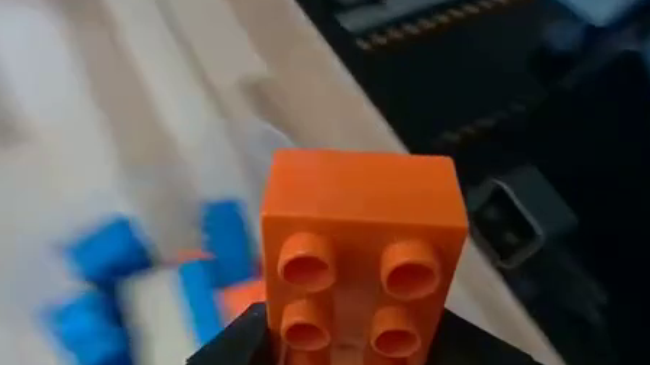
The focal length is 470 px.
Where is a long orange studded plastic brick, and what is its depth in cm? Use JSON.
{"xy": [362, 286], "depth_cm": 7.9}
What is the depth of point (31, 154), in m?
0.318
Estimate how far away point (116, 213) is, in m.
0.301
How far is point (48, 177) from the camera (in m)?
0.310
